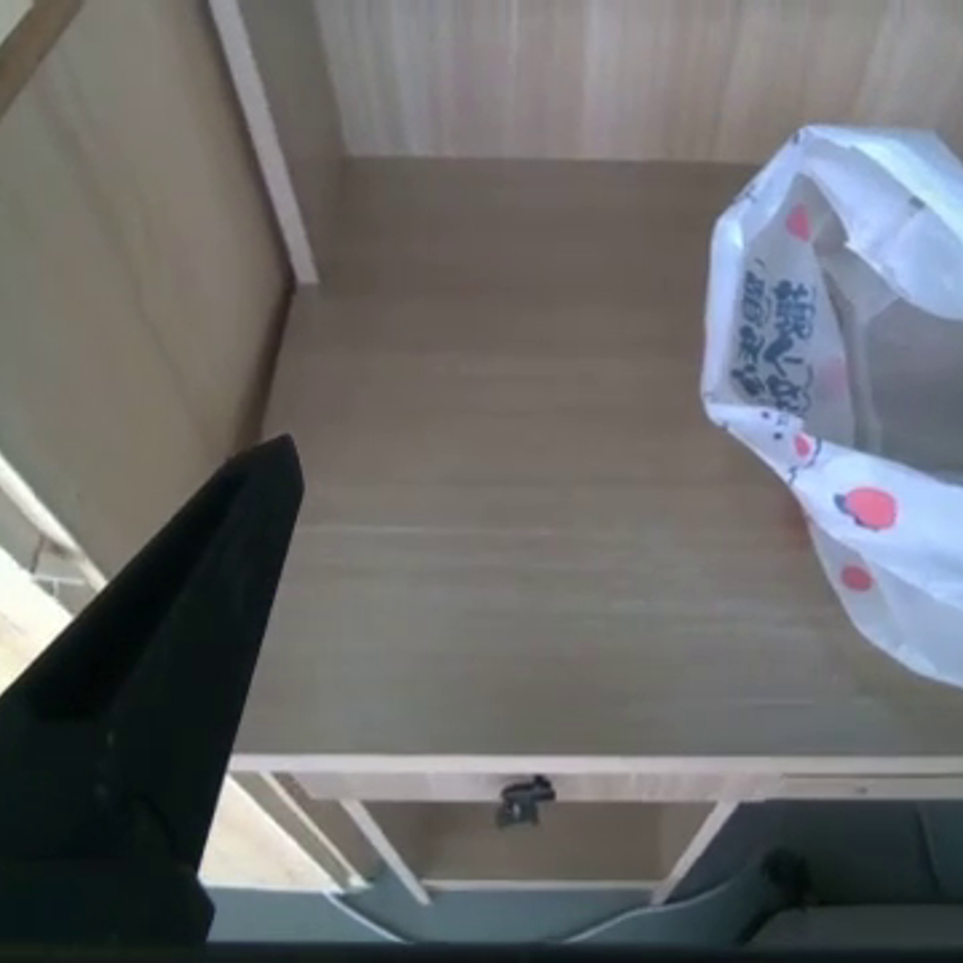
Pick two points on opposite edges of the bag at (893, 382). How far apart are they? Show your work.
Real span ≈ 27.7 cm
Edges: (870, 641), (916, 132)
Span in the image = √((916 − 870)² + (641 − 132)²) = 511 px
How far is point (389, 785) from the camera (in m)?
0.54
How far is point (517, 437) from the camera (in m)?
0.56
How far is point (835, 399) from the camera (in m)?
0.55
